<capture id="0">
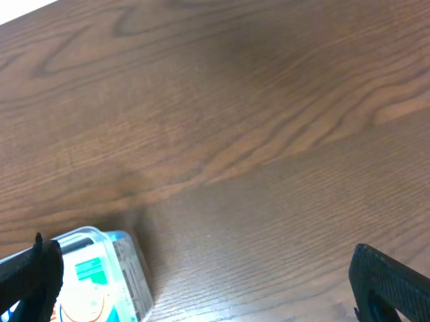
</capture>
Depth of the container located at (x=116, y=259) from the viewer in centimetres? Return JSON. {"answer_cm": 30.3}
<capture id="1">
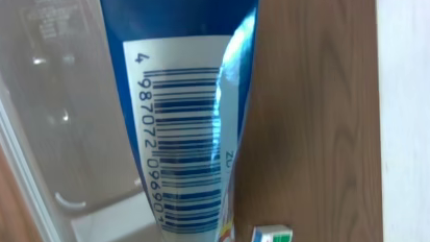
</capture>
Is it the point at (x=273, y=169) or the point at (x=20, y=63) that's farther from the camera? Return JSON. {"answer": "point at (x=273, y=169)"}
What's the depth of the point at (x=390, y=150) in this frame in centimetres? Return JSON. {"answer_cm": 52.7}
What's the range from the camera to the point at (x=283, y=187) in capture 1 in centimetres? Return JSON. {"answer_cm": 47.0}
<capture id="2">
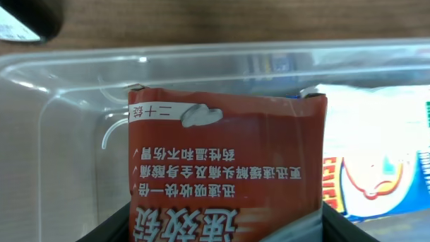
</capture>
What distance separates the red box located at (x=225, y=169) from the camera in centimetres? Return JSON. {"answer_cm": 6.6}
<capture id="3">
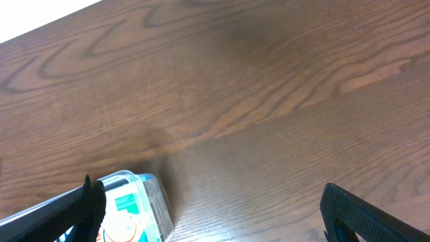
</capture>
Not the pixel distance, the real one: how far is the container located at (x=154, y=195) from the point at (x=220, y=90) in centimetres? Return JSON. {"answer_cm": 20.2}
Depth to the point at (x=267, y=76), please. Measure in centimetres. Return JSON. {"answer_cm": 37.4}
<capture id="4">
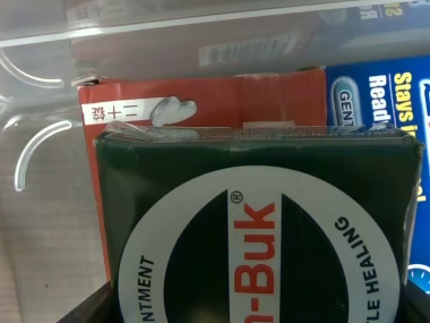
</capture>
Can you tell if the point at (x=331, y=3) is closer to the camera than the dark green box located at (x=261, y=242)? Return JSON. {"answer": false}
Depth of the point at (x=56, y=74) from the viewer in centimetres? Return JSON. {"answer_cm": 13.8}
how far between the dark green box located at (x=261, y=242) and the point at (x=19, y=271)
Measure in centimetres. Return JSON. {"answer_cm": 11.1}
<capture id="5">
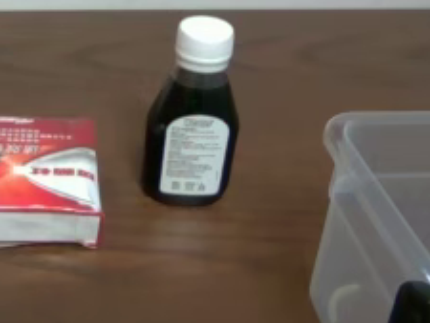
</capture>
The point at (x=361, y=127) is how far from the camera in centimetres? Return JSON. {"answer_cm": 28.5}
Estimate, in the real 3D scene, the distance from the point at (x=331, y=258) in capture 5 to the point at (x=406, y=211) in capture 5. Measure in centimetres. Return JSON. {"answer_cm": 4.3}
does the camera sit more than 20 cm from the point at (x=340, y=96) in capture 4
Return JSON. {"answer": false}
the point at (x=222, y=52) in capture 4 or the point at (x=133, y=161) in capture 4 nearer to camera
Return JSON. {"answer": "point at (x=133, y=161) in capture 4"}
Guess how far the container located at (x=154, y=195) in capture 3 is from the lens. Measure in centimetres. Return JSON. {"answer_cm": 33.0}
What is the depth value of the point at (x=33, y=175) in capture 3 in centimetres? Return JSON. {"answer_cm": 40.9}
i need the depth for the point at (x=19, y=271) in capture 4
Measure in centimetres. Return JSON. {"answer_cm": 14.1}
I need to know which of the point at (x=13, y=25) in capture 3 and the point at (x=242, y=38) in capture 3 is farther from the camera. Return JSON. {"answer": "point at (x=13, y=25) in capture 3"}
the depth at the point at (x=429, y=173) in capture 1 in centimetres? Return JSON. {"answer_cm": 48.7}
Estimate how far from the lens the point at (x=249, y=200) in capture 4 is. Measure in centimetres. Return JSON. {"answer_cm": 6.7}
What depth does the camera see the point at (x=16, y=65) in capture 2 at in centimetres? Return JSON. {"answer_cm": 18.1}
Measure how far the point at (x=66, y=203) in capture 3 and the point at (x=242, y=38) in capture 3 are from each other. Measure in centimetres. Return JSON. {"answer_cm": 37.7}
